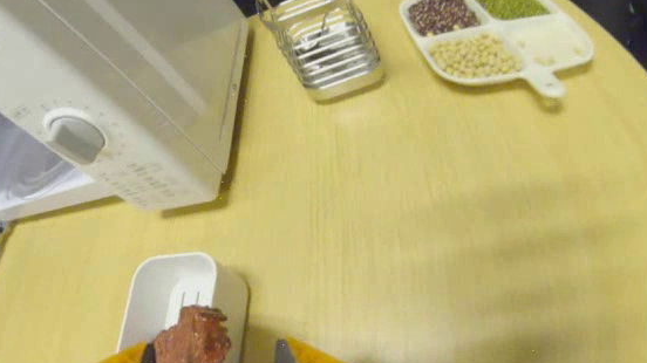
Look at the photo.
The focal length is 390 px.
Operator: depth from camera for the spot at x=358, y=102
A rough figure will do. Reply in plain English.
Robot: 32cm.
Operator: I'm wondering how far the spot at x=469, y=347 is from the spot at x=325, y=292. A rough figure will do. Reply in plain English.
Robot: roughly 10cm
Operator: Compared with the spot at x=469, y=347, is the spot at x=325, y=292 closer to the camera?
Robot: no
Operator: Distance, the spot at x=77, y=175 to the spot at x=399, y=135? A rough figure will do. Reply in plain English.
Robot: The distance is about 33cm.
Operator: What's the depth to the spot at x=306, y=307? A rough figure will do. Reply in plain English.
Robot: It's 23cm away.
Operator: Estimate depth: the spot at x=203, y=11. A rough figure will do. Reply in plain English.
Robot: Roughly 33cm from the viewpoint.
